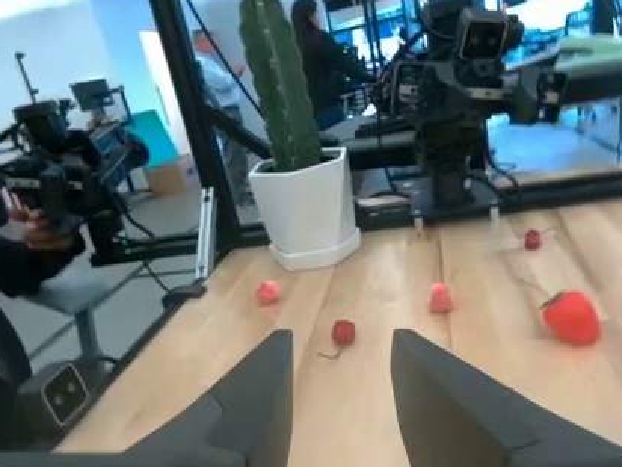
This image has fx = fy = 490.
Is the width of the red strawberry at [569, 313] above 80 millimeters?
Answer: Nope
